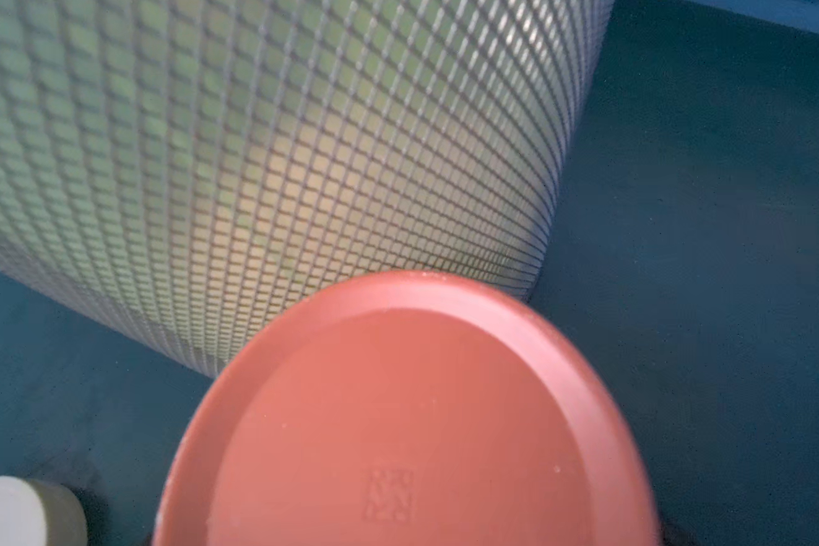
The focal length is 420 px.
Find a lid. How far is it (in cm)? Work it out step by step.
Pixel: (410, 509)
Endpoints: (171, 471), (643, 471)
Span in pixels = 643 − 171 = 472 px
True span ≈ 7.5 cm
Depth = focal length × true span / span in pixels = 420 × 7.5 / 472 = 6.7 cm
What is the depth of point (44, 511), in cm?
17.4
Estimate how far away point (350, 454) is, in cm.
6.8
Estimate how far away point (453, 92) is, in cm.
7.1
